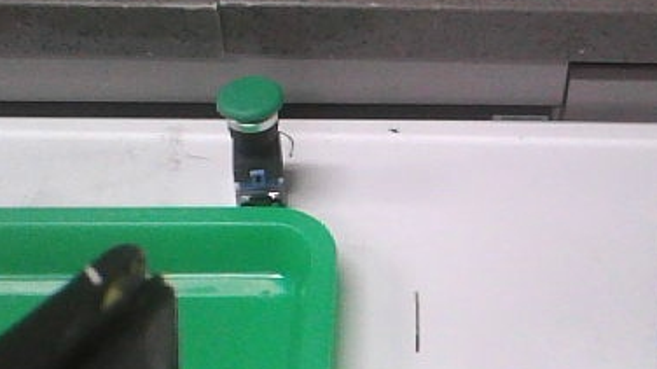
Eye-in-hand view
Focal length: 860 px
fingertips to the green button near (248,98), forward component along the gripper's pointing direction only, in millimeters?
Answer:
353 millimeters along the approach axis.
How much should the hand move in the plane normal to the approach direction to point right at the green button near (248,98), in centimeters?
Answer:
It's 9.0 centimeters left and 11.9 centimeters down in the gripper's frame.
